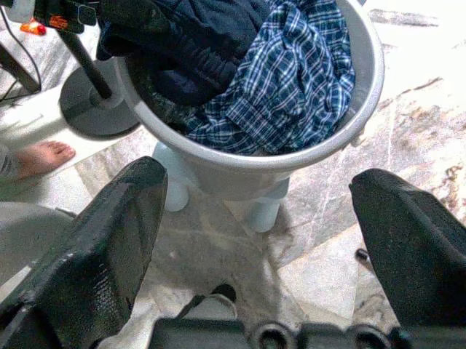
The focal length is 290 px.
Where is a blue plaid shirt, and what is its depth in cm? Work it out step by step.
Location: (284, 103)
Edges: (244, 57), (337, 123)
Span in the image = √((337 - 244)² + (123 - 57)²) = 114 px
Real span ≈ 14.5 cm
Distance = focal length × real span / span in the image = 290 × 14.5 / 114 = 36.9 cm
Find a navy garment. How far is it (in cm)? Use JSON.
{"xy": [206, 36], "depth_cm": 33.3}
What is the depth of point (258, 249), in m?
0.85
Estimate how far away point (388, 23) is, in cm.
113.7
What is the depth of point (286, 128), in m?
0.38
